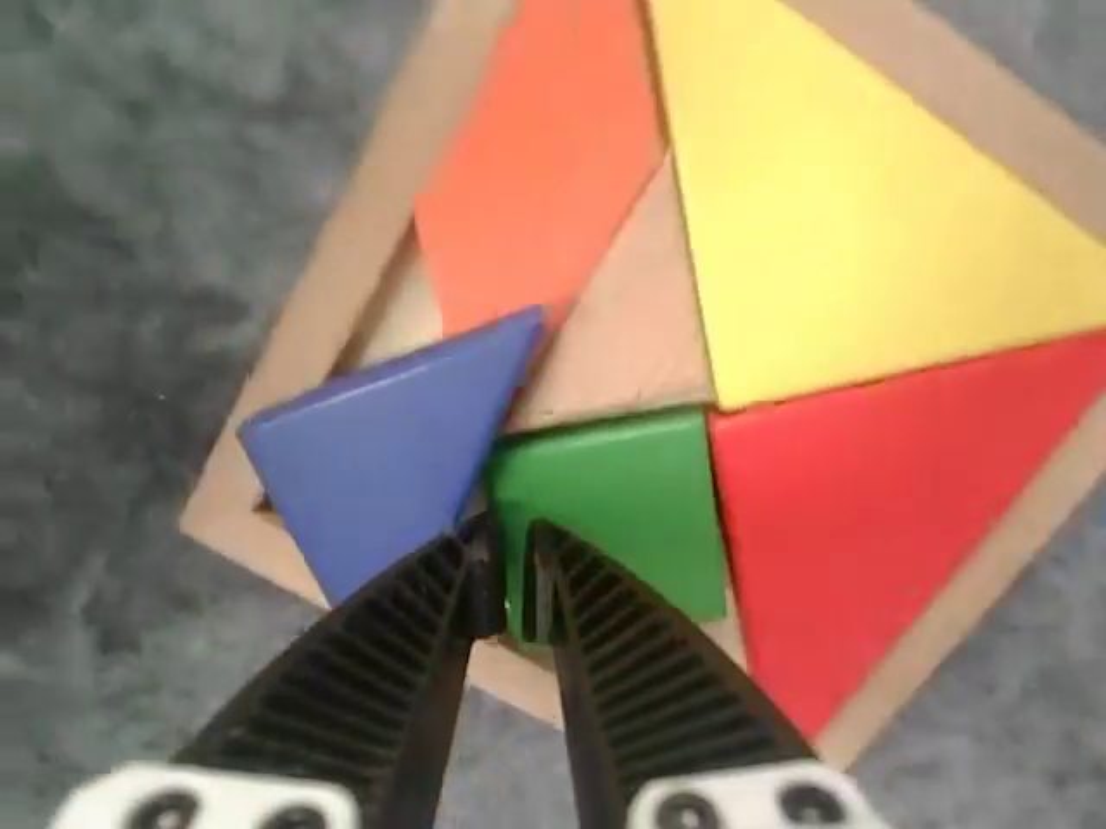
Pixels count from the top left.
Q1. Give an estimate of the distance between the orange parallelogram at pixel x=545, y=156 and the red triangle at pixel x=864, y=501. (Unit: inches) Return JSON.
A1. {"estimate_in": 2.8}

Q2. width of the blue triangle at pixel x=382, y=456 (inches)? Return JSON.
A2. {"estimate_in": 0.9}

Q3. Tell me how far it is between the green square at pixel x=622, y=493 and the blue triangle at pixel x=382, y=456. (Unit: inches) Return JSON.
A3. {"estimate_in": 1.4}

